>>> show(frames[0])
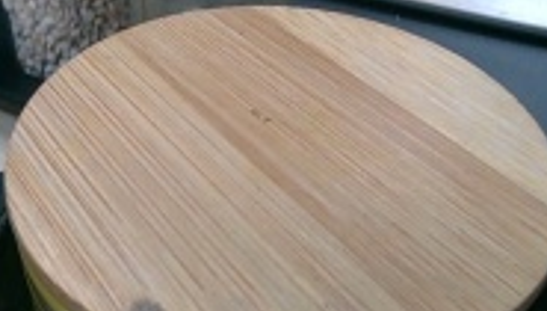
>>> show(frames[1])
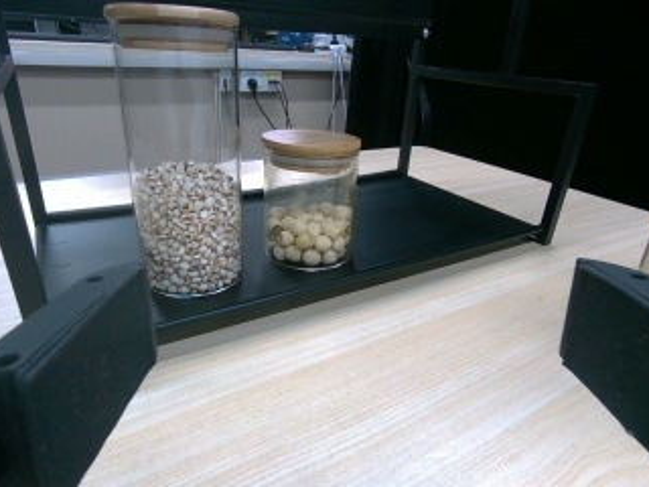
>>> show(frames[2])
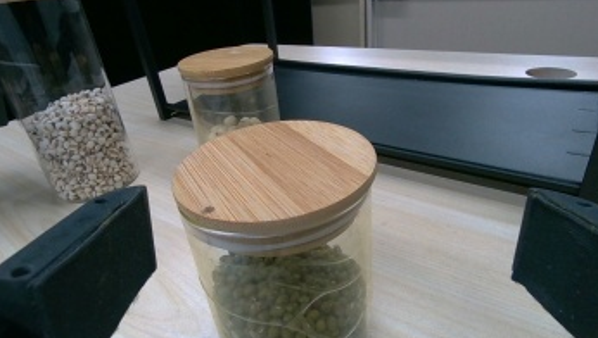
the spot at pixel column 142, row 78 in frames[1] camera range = 23.6 cm
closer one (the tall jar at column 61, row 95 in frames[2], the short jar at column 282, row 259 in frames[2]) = the short jar
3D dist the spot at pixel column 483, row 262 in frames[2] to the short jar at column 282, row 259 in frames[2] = 13.8 cm
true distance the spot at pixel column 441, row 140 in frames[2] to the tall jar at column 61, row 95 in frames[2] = 30.1 cm
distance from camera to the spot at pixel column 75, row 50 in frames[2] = 26.7 cm
